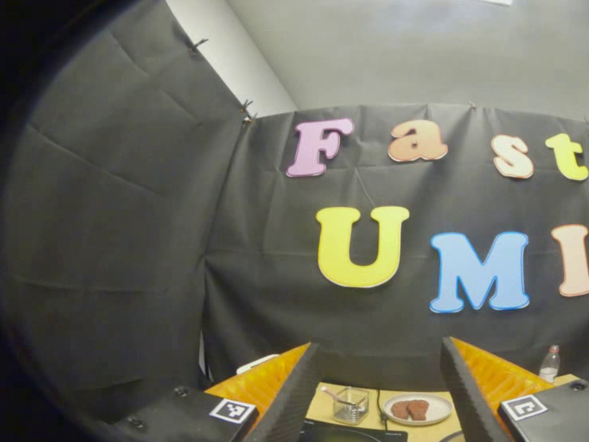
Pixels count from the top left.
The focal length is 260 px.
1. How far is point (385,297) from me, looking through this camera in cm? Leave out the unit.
82.2
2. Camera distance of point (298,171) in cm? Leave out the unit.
117.2
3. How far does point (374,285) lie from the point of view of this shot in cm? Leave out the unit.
85.3
